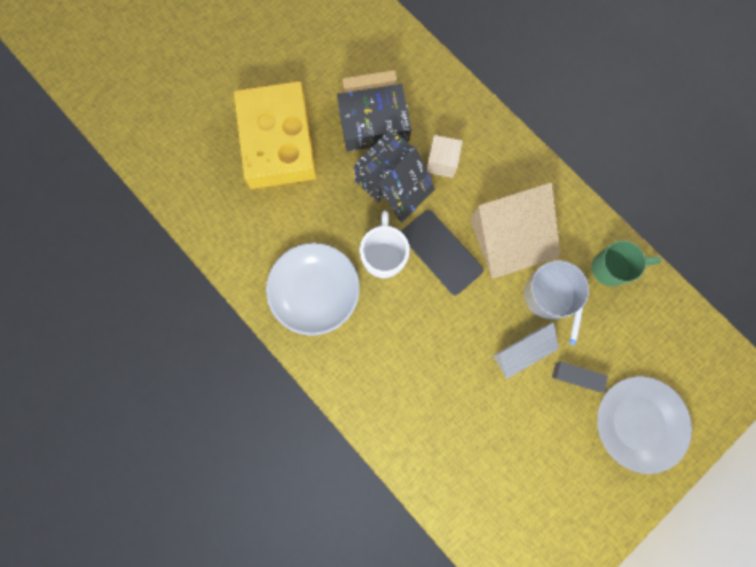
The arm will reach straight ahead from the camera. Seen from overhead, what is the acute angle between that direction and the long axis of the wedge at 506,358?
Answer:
about 56 deg
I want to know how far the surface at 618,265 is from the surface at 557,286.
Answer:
about 12.1 cm
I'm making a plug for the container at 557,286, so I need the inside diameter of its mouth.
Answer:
about 9.5 cm
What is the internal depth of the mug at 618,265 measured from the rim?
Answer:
about 5.5 cm
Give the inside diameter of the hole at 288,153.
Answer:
about 3.9 cm
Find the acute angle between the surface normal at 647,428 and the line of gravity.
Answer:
about 0 deg
